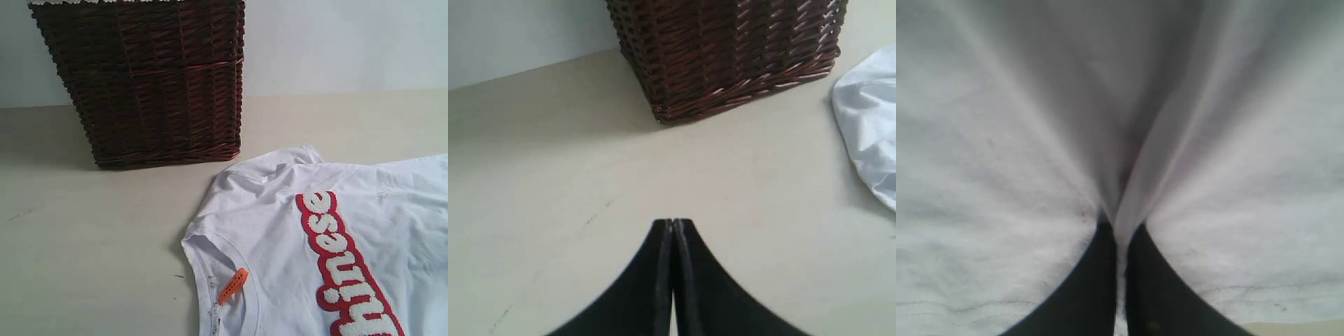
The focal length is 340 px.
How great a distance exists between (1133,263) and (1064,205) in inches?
1.24

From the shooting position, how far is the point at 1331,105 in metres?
0.09

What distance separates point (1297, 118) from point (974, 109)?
0.284ft

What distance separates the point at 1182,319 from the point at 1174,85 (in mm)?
53

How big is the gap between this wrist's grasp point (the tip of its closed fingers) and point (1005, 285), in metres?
0.05

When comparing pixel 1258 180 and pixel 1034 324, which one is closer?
pixel 1034 324

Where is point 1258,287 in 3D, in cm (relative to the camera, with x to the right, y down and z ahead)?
(5.3, 5.1, 13.3)

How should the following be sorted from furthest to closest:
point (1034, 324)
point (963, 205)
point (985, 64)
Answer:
point (963, 205), point (985, 64), point (1034, 324)

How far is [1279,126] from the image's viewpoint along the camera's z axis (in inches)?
3.78

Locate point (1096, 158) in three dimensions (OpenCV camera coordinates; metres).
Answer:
(-0.006, 0.001, 0.098)

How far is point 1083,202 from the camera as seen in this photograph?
109 mm

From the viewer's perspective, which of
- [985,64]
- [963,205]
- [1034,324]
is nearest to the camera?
[1034,324]

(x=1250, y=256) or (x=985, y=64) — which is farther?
(x=1250, y=256)

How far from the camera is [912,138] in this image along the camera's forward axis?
9.5cm

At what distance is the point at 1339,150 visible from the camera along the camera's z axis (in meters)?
0.10

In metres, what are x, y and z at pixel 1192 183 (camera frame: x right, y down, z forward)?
(0.022, 0.008, 0.103)

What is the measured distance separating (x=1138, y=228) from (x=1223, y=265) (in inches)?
1.51

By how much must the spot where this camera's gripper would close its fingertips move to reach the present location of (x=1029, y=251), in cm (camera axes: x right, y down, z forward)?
(-3.3, 0.1, 0.2)

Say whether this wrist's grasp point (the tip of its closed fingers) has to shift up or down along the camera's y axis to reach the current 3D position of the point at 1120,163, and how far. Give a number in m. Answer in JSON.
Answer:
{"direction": "up", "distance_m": 0.031}

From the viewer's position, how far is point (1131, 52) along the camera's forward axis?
8.3 cm

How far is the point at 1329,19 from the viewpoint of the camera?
7.9 cm

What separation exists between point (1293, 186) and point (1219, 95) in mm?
41

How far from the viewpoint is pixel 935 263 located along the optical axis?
12.5 cm

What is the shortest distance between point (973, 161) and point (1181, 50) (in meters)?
0.07

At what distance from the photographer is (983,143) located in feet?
0.32

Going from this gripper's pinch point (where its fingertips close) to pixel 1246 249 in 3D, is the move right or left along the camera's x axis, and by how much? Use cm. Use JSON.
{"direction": "right", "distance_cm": 4.3}

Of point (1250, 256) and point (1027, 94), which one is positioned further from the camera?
point (1250, 256)
